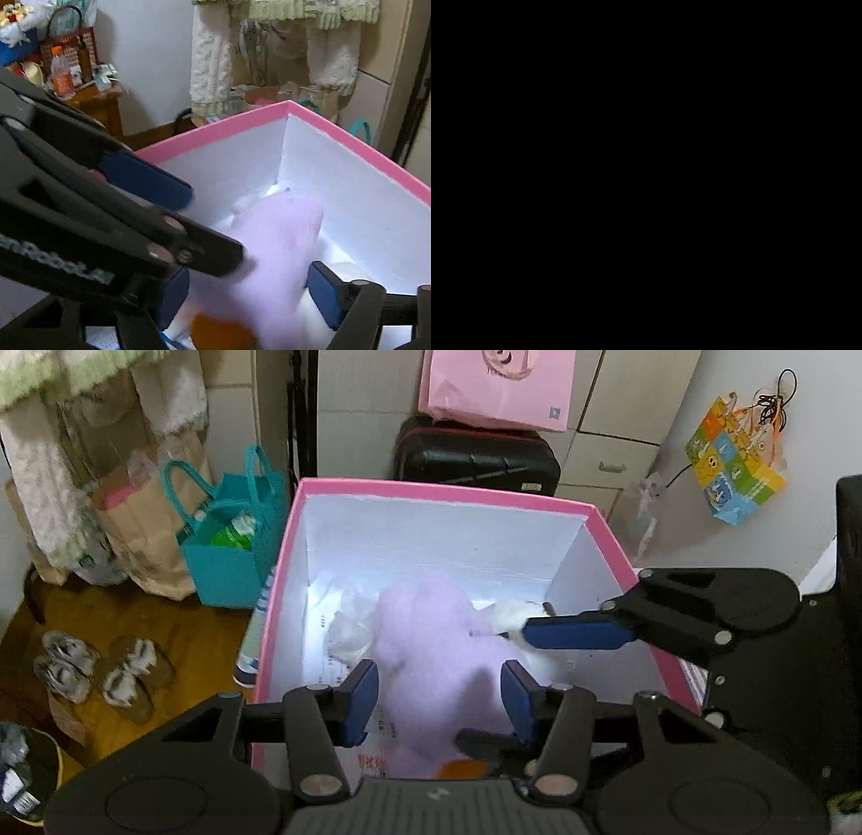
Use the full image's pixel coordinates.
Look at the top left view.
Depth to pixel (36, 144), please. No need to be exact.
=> about 8 centimetres
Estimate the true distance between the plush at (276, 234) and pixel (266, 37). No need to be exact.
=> about 128 centimetres
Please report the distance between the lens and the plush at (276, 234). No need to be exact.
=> about 14 centimetres
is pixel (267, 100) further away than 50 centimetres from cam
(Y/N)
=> Y
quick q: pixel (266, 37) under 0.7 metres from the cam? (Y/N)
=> N
